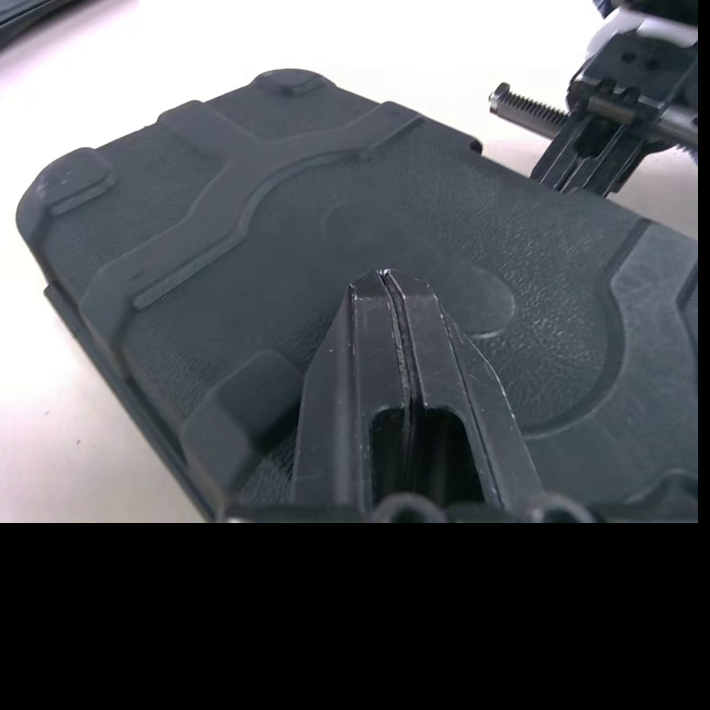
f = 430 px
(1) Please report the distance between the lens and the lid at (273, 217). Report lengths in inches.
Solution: About 5.0 in from the camera.
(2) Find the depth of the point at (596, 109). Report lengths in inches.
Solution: The camera is 6.5 in from the point at (596, 109).
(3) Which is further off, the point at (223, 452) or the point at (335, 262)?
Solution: Looks like the point at (335, 262).
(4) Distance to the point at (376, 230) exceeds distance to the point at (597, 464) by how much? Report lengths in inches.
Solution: Approximately 1.5 in.
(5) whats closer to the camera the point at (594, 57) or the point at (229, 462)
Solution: That's the point at (229, 462).
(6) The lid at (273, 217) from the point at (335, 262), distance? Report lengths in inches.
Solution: Best guess: 1.0 in.
